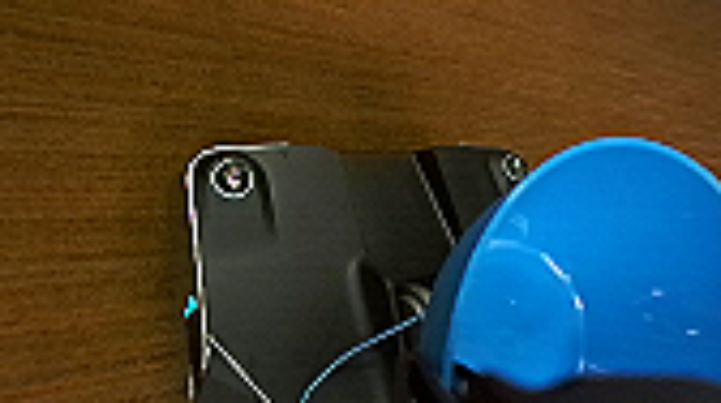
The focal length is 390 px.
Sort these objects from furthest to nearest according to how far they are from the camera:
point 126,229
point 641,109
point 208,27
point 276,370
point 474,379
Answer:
point 641,109 → point 208,27 → point 126,229 → point 276,370 → point 474,379

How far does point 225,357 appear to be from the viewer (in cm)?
44.1

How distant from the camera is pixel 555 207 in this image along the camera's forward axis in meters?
0.174

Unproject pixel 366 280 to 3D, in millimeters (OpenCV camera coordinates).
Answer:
(9, 108, 529)

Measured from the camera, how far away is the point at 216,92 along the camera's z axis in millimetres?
815

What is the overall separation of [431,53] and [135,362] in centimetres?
94.3

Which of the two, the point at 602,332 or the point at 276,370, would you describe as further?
the point at 276,370

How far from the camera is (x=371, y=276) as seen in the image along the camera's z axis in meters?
0.528

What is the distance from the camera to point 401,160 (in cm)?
74.5

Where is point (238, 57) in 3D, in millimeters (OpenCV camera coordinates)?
(-277, -326, 883)

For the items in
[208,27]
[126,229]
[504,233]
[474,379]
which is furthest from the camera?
[208,27]

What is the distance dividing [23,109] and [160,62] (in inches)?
10.13

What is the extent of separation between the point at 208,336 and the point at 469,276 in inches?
15.19

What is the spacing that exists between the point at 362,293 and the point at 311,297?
70 millimetres

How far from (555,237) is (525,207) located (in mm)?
27

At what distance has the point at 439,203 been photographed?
699 mm

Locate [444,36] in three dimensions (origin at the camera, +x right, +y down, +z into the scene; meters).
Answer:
(0.224, -0.443, 1.043)

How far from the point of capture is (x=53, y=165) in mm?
697

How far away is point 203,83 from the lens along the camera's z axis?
0.812 metres

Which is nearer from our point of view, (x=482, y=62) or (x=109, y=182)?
(x=109, y=182)

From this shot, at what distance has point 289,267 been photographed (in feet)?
1.679

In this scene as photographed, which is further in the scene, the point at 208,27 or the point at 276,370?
the point at 208,27

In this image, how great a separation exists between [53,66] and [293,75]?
46.7 centimetres
